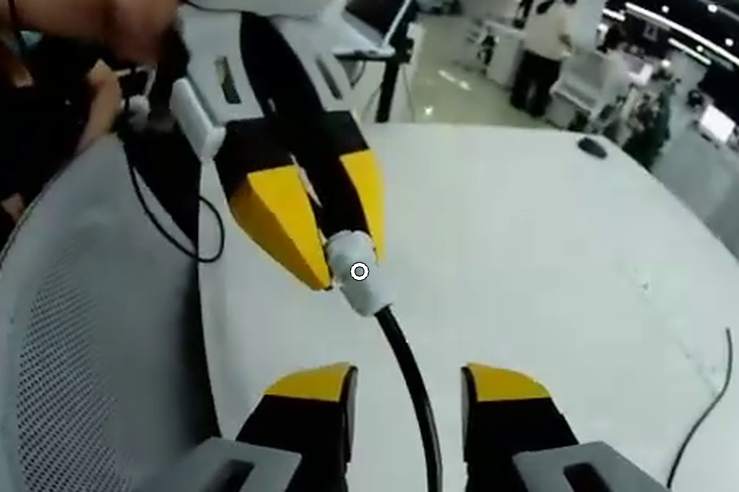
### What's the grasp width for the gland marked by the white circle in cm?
1.6

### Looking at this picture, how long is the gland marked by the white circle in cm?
3.1

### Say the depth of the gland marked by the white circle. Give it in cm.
11.7

